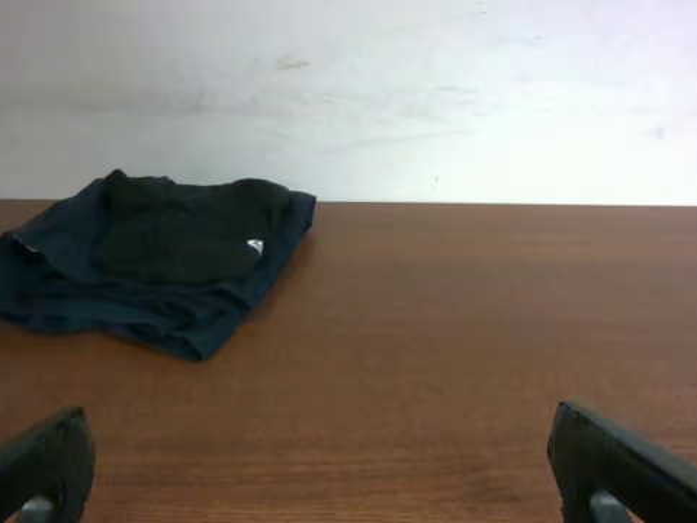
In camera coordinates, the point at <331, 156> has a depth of 59.9 cm.
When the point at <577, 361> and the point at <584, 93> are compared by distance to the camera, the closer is the point at <577, 361>.
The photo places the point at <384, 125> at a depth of 58.1 cm.
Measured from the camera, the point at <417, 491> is 27.0 cm away.
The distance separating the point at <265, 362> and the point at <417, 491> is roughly 14.5 cm.
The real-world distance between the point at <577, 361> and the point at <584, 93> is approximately 35.2 cm.
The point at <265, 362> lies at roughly 35.6 cm from the camera.
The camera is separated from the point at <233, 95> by 55.9 cm.
